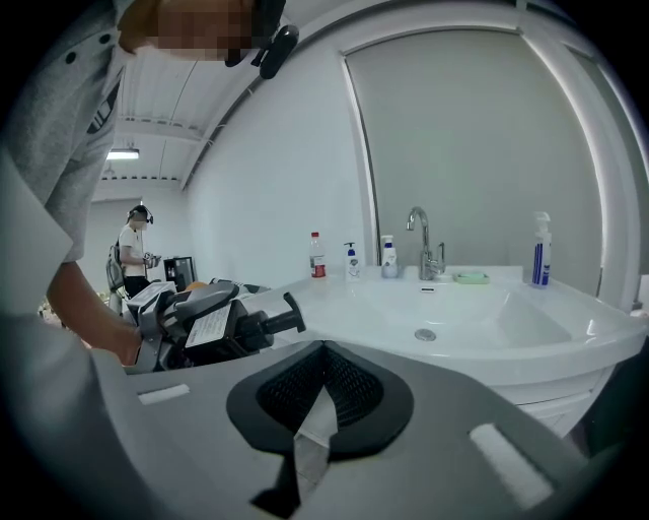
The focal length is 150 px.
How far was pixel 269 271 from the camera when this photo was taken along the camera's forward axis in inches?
45.98

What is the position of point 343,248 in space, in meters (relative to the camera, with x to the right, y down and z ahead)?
(0.092, -0.074, 0.772)

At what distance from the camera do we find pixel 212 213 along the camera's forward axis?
1.73m

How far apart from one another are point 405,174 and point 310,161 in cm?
53.1

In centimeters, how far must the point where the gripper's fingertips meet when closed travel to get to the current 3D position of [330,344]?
1.4

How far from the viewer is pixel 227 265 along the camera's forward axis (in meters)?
1.61

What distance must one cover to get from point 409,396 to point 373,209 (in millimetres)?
851

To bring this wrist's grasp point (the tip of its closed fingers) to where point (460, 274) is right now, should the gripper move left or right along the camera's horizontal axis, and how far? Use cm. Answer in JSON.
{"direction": "right", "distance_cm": 48.6}

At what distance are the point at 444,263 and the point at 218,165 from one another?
2.44m

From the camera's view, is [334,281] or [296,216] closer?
[334,281]

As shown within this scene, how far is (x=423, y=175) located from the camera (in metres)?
0.63

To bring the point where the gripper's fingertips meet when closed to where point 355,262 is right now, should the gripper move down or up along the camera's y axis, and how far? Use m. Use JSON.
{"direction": "up", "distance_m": 0.054}

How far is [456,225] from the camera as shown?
590 millimetres

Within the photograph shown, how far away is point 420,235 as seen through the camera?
0.70 m

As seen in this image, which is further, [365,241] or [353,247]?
[365,241]

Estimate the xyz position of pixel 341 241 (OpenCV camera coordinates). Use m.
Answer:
(0.082, -0.111, 0.773)

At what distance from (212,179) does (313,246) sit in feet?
6.91

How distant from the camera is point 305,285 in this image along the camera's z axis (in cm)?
60.5

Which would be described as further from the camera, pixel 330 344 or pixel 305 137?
pixel 305 137

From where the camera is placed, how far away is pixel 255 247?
4.040 feet

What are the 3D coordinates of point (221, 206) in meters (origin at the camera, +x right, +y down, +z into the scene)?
(-1.218, -0.661, 1.540)

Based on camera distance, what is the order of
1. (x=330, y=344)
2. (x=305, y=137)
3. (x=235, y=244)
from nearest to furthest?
(x=330, y=344) < (x=305, y=137) < (x=235, y=244)

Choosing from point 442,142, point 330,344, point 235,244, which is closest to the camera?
point 330,344

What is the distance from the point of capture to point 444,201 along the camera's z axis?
0.60m

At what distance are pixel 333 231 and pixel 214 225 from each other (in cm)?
177.3

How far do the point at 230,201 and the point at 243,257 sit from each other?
63.0 centimetres

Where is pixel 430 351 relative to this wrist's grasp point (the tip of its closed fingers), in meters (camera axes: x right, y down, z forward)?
(0.149, 0.067, 0.059)
